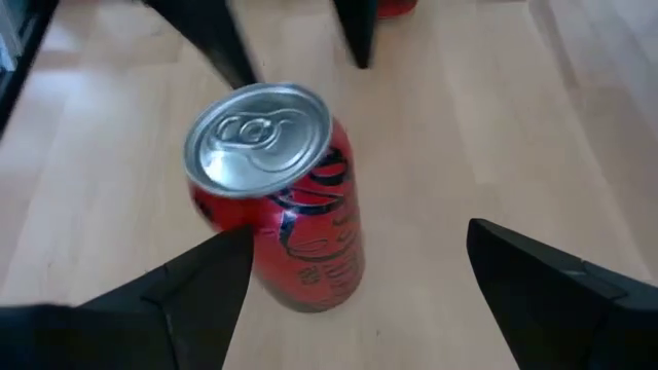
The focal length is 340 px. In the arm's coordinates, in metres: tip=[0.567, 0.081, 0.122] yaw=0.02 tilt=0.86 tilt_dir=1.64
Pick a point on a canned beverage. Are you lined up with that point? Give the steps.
Canned beverage: pixel (270, 163)
Where the gripper would land if lowered straight down: (356, 302)
Gap right in the image ≈ -0.029 m
Gap up in the image ≈ 0.021 m
Image right, in the arm's axes = (cos(yaw), sin(yaw)) = (cos(0.02), sin(0.02)) = (1.000, 0.020)
Image up, in the arm's axes = (-sin(yaw), cos(yaw)) = (-0.020, 1.000)
Move = gap right * image right + gap up * image up = -0.029 * (1.000, 0.020) + 0.021 * (-0.020, 1.000) = (-0.029, 0.020) m
New position = tip + move = (0.567, 0.081) + (-0.029, 0.020) = (0.538, 0.101) m
Distance to move = sqrt((-0.029)^2 + 0.020^2) = 0.035 m
Lined up (within 0.02 m)? 0.035 >= 0.02, so no
